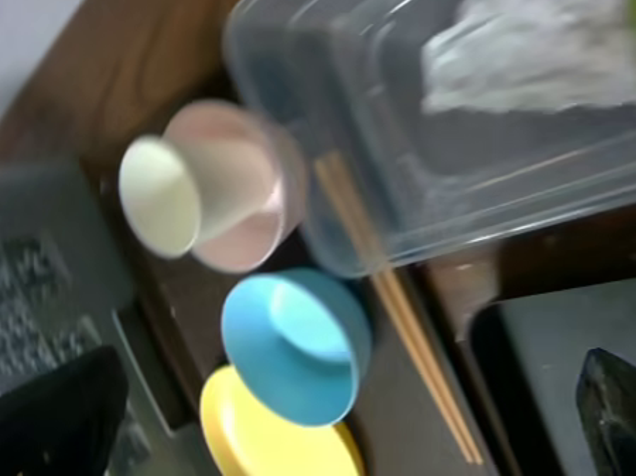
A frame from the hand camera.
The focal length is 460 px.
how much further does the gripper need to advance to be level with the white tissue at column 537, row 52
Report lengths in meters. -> Still 0.158 m.
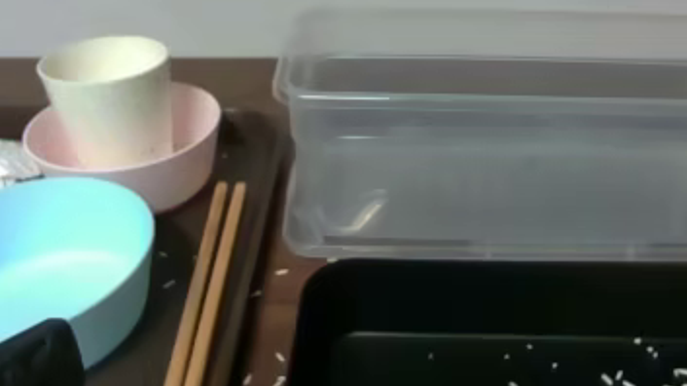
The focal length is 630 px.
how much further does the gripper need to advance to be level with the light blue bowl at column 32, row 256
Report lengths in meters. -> Still 0.214 m.
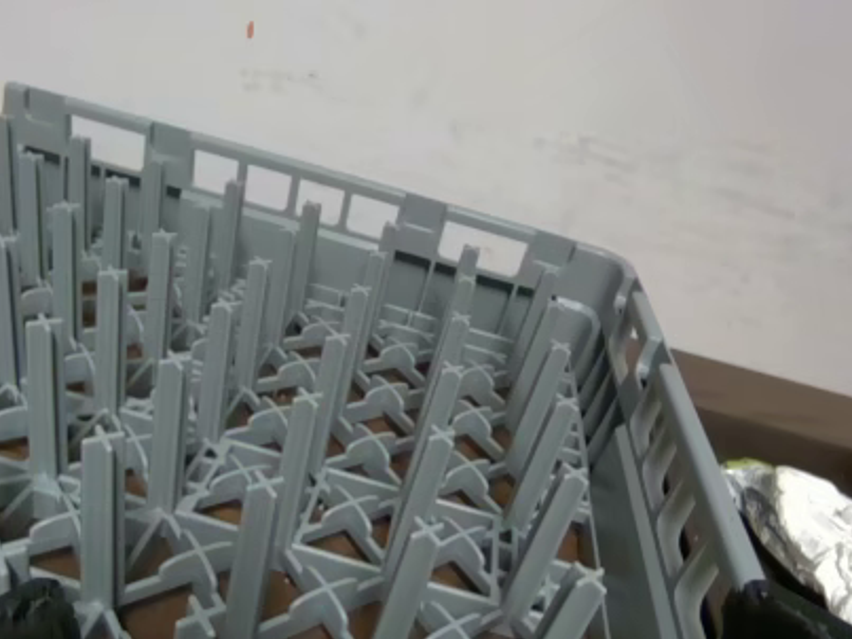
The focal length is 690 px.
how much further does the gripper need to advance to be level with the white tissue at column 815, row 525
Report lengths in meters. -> Still 0.234 m.
